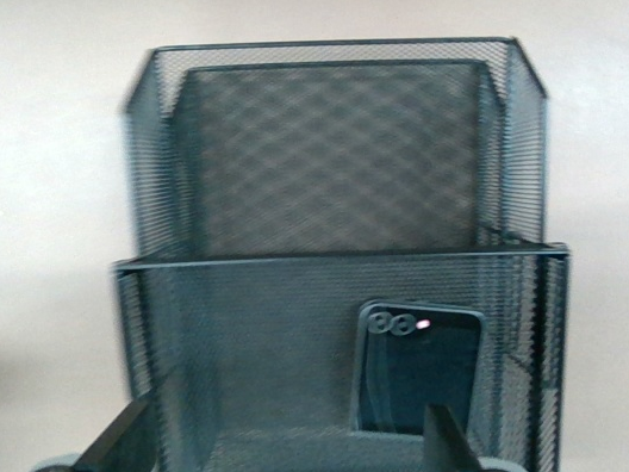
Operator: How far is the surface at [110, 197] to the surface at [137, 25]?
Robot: 14.3 centimeters
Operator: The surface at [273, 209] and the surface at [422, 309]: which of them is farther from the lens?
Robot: The surface at [273, 209]
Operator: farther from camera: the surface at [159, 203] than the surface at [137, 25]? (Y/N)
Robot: N
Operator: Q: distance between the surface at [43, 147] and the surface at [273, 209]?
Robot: 20.2 centimeters
